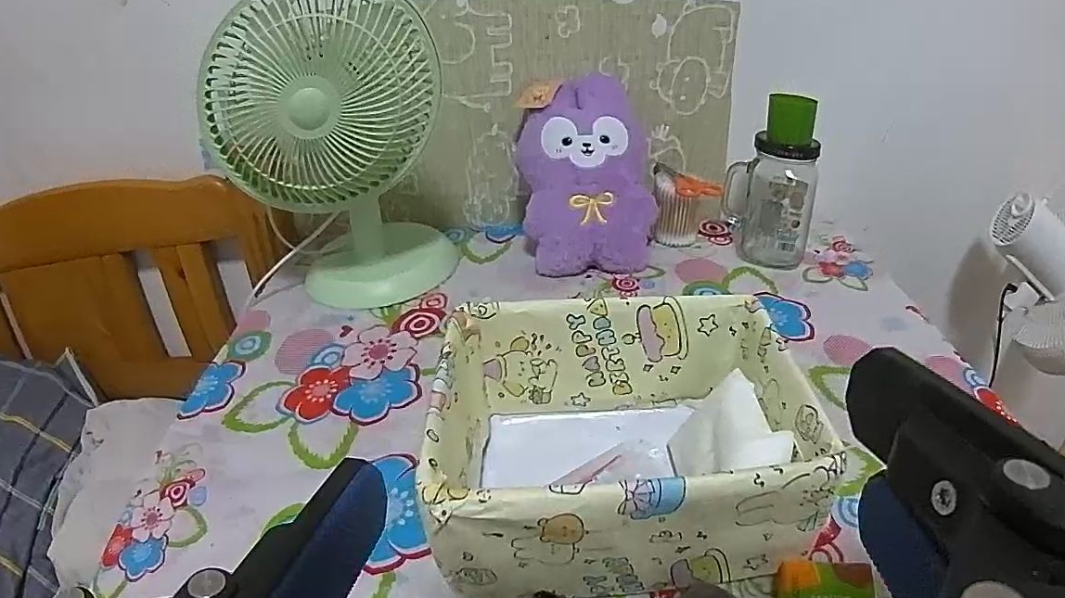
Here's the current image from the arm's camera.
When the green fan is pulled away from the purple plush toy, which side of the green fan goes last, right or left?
Right

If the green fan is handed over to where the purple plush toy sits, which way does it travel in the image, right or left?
Right

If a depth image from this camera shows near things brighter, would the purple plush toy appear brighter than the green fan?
No

